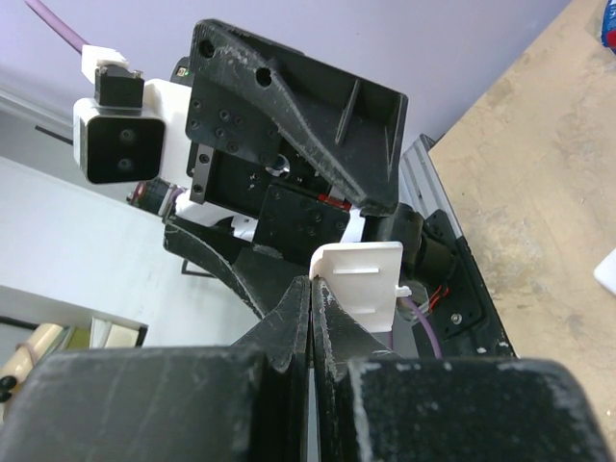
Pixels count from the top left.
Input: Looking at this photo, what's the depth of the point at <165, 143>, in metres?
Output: About 0.22m from the camera.
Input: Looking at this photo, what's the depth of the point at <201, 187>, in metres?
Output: About 0.22m from the camera.
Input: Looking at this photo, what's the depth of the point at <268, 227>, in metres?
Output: About 0.22m from the camera.
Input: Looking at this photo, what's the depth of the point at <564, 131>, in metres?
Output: About 0.46m from the camera.
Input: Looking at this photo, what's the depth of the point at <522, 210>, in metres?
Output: About 0.47m from the camera.
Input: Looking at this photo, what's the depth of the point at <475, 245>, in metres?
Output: About 0.51m from the camera.
